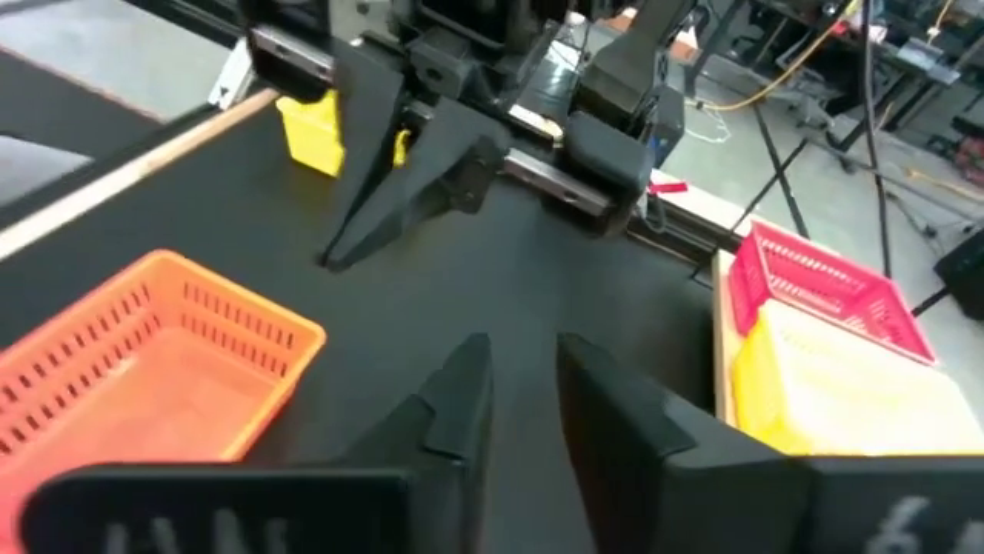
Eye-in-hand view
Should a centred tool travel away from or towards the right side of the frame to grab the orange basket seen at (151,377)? away from
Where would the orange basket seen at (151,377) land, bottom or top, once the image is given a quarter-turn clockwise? top
